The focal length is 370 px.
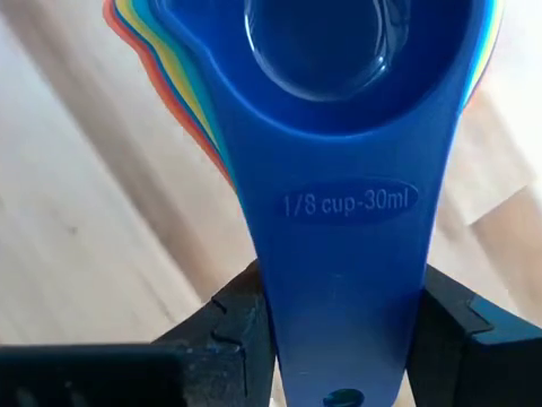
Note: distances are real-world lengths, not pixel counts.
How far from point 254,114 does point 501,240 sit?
0.175 meters

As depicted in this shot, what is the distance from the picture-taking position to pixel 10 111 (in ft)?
0.584

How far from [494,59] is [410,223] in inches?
6.20

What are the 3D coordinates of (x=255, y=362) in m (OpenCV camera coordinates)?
(-0.003, 0.030, 0.069)

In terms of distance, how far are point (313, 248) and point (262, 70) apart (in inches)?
1.34

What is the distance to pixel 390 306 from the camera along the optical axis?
0.254 ft

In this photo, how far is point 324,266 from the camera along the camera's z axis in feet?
0.239

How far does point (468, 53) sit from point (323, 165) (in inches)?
1.25

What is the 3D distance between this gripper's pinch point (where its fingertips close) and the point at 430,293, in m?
0.037

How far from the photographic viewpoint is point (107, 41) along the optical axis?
17.6 cm

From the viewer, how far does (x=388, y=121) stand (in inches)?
2.45

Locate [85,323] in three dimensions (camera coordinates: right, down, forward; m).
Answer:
(-0.090, 0.058, 0.183)

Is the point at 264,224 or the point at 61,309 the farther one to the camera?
the point at 61,309

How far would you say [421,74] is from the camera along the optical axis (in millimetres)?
63

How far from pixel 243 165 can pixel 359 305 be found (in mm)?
39

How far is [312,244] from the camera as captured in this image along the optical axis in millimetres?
71

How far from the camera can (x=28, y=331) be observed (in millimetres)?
183

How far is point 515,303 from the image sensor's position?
0.183 metres

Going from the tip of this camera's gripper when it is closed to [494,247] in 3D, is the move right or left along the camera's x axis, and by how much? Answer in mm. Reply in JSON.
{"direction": "right", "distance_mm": 97}

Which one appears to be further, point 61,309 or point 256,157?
point 61,309

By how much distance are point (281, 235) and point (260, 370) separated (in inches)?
1.08

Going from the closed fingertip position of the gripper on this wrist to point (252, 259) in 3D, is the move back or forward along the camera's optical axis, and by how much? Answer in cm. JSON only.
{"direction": "forward", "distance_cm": 7.4}

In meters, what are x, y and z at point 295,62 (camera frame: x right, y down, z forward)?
(0.004, -0.025, 0.064)

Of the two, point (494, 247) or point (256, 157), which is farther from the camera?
point (494, 247)

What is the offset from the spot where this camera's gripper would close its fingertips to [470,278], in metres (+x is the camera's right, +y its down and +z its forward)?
(0.085, 0.020, 0.074)
